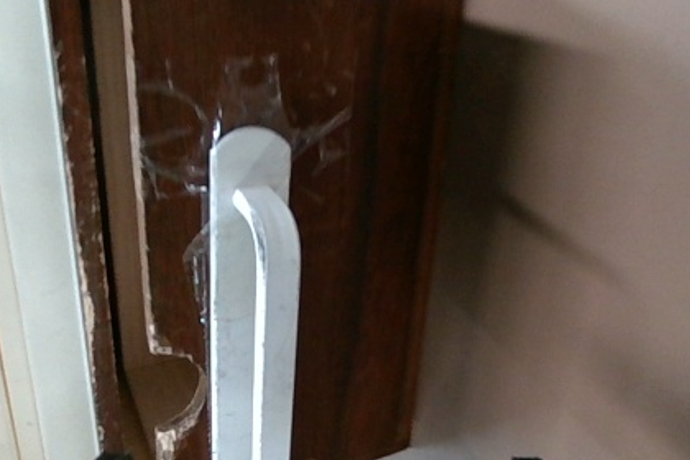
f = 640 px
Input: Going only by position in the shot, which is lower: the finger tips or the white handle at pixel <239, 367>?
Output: The finger tips
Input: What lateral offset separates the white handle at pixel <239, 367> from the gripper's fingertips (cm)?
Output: left: 3.8
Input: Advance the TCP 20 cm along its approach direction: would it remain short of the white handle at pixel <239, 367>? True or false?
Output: False
